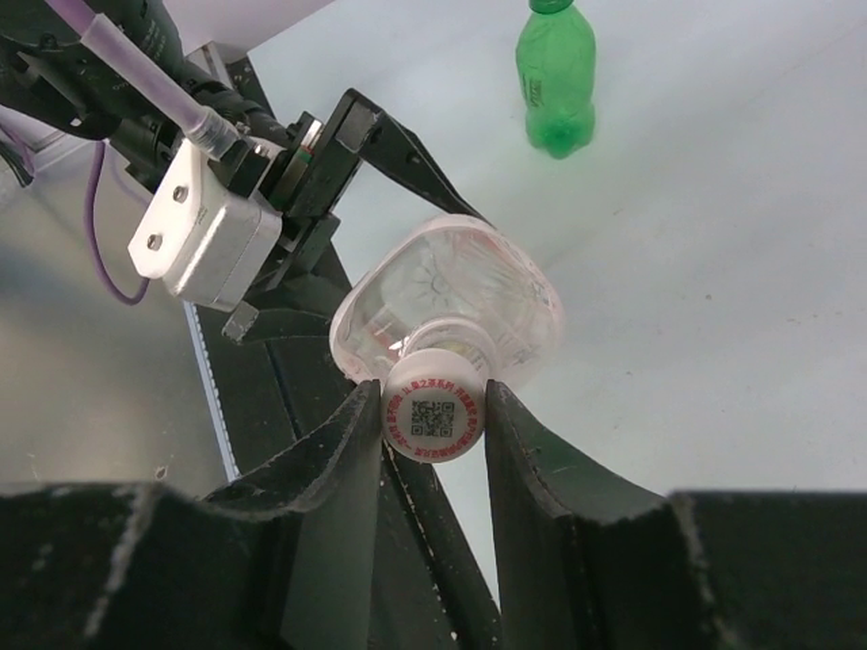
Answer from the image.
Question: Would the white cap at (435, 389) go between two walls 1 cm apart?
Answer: No.

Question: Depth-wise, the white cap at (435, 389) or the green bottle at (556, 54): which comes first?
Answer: The white cap.

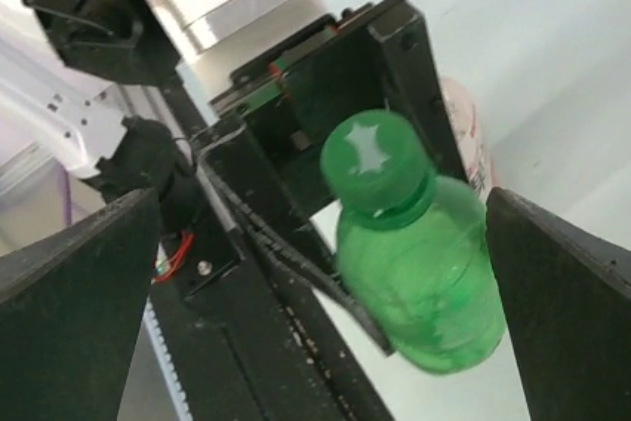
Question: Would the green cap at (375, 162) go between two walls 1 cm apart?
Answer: No.

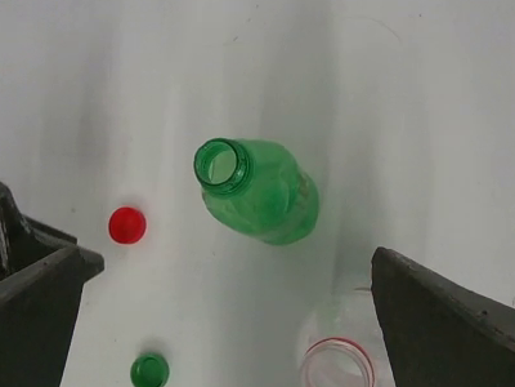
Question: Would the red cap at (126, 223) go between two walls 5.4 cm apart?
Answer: Yes.

